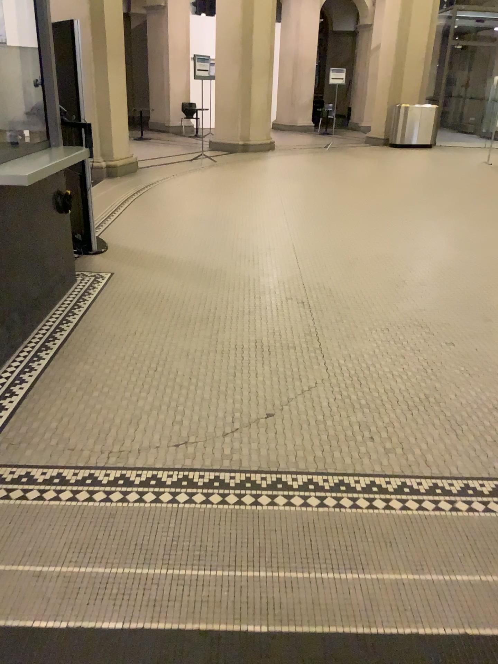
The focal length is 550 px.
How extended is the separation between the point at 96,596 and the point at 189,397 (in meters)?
1.18

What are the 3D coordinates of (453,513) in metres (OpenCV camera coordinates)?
(0.77, 0.70, 2.05)

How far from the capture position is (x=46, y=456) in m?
2.28

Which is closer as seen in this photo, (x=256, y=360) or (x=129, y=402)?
(x=129, y=402)

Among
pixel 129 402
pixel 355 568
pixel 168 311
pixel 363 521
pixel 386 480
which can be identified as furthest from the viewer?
pixel 168 311

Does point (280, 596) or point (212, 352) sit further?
point (212, 352)

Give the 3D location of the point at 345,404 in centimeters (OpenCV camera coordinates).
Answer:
(48, 40, 273)

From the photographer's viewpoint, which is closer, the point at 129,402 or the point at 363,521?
the point at 363,521

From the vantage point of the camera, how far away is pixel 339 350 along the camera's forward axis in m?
3.29

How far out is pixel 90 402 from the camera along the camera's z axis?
2664 mm

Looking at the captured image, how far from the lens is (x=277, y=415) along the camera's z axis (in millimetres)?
2625

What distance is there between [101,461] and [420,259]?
12.0 ft

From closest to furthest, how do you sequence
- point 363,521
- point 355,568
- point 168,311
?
point 355,568
point 363,521
point 168,311

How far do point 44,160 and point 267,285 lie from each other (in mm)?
1806

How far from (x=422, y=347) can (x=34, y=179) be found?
2438mm

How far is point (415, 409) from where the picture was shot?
8.89ft

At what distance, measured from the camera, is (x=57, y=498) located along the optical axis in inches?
81.3

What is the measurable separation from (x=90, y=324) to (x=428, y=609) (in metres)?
2.55

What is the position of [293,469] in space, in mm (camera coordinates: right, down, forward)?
(185, 594, 2262)

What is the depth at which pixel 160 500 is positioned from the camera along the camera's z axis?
207 centimetres

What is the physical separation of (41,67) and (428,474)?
3.32 metres

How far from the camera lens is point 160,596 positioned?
1.68 metres

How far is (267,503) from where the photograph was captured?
81.7 inches
